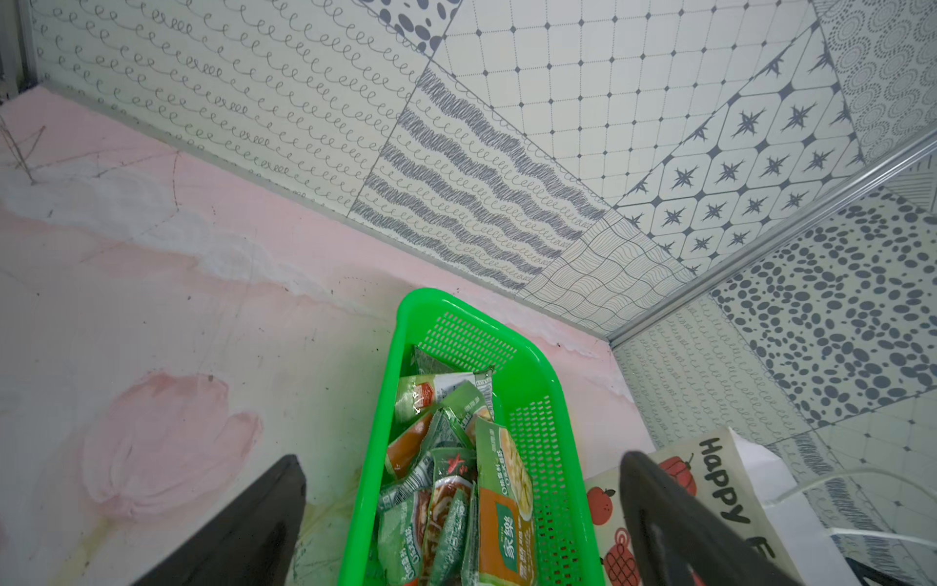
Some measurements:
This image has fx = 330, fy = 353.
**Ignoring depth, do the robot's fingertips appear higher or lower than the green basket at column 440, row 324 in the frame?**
Lower

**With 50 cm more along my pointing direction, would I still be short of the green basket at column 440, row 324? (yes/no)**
No

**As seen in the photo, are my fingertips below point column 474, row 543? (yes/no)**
No

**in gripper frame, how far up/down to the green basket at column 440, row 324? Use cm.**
Down 15.7 cm

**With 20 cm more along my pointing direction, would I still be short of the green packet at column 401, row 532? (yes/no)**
No

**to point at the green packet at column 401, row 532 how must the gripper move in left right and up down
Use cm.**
Left 5.0 cm, down 20.6 cm

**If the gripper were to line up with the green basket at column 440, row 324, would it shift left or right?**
Left

